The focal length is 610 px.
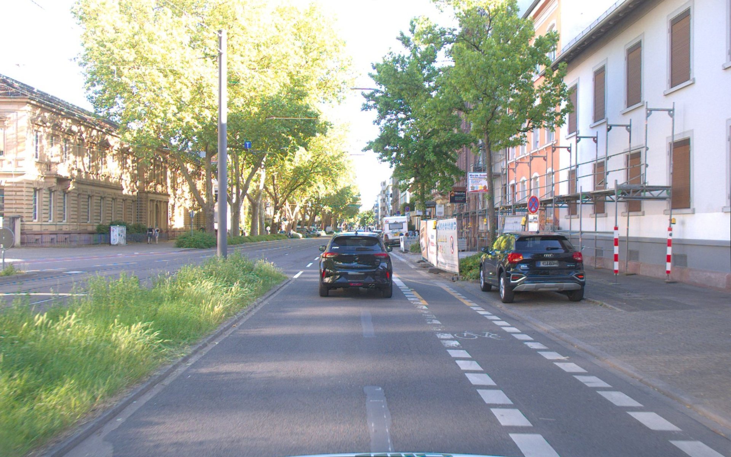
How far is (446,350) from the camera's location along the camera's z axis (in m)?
8.05

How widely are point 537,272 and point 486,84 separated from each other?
6.66m

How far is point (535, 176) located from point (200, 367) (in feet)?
85.7

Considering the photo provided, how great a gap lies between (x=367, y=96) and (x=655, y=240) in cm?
2559

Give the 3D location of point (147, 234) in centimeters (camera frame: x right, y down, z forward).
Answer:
(-2160, 92, 5913)

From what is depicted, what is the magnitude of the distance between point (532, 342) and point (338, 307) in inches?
177

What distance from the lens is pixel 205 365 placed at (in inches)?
271

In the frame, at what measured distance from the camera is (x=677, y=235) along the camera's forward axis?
16.8 metres

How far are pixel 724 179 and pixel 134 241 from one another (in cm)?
5103

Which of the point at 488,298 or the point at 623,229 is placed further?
the point at 623,229

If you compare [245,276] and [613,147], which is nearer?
[245,276]

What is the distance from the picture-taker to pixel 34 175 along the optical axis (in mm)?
44685

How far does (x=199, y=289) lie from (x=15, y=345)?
13.3ft

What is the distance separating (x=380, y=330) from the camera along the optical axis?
9459 millimetres

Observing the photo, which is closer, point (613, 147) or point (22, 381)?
point (22, 381)

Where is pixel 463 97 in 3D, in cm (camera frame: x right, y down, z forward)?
(264, -349, 1765)

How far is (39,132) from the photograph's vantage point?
46113 millimetres

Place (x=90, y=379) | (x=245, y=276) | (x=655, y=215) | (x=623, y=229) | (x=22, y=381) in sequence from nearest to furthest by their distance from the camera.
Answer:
(x=22, y=381) < (x=90, y=379) < (x=245, y=276) < (x=655, y=215) < (x=623, y=229)

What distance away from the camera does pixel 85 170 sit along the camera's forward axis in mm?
53912

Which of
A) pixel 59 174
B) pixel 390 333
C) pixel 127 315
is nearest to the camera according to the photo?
pixel 127 315

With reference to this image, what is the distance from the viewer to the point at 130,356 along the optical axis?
600 cm

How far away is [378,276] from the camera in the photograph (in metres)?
13.2

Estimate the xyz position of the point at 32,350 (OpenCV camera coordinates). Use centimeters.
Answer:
(-321, 113, 582)
